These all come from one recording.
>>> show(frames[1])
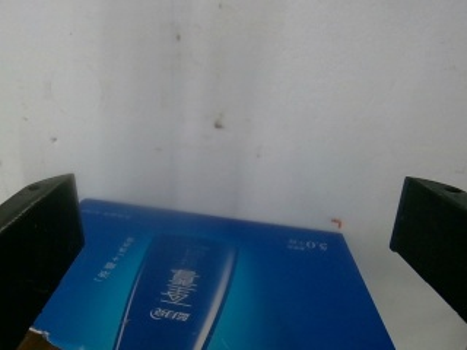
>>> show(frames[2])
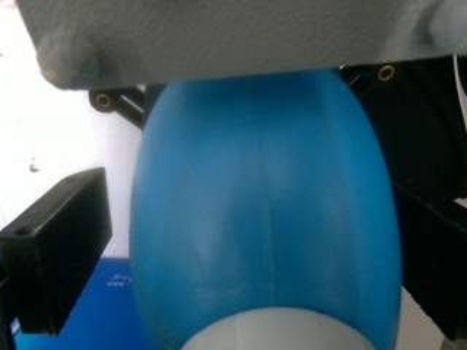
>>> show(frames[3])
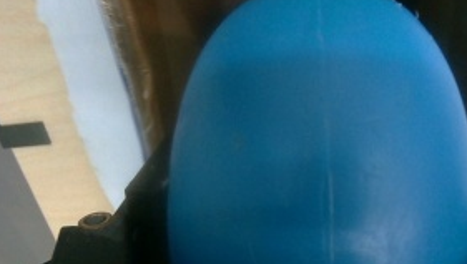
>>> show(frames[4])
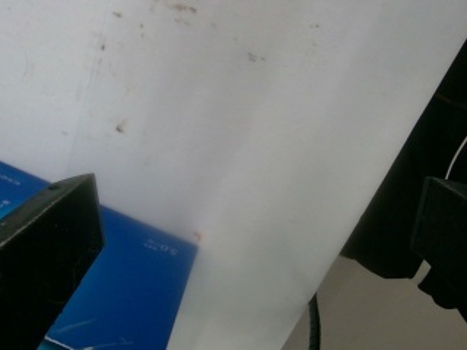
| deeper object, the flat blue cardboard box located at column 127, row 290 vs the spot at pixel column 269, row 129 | The spot at pixel column 269, row 129 |
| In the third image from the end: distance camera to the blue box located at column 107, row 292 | 24 cm |
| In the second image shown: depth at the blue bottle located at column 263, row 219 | 6 cm |
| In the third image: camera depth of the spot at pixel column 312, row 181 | 6 cm |
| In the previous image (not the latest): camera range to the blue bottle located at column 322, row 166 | 6 cm |
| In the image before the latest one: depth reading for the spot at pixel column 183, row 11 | 14 cm |
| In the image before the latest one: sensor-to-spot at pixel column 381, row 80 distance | 6 cm |
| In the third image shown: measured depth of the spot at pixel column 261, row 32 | 7 cm |
